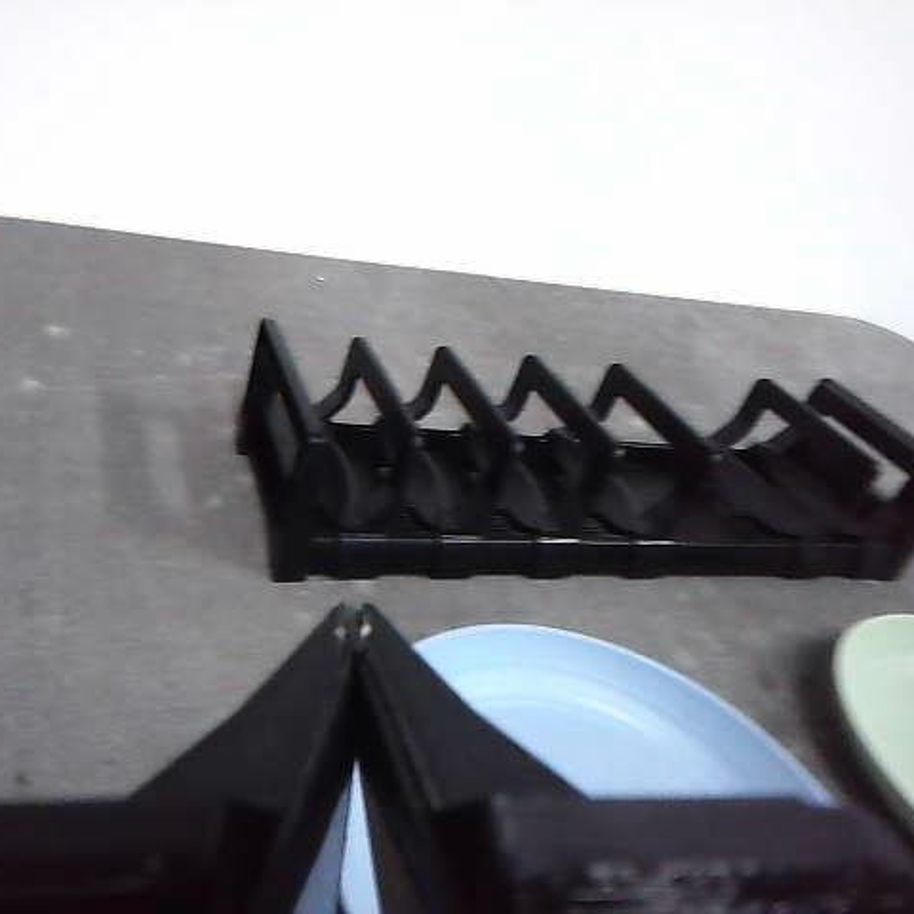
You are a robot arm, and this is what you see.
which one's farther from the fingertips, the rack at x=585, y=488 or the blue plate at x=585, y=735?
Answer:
the rack
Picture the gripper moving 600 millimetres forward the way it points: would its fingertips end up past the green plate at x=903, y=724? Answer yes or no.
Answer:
yes
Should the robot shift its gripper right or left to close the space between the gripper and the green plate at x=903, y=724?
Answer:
right
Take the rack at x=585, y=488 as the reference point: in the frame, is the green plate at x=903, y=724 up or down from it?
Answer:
down
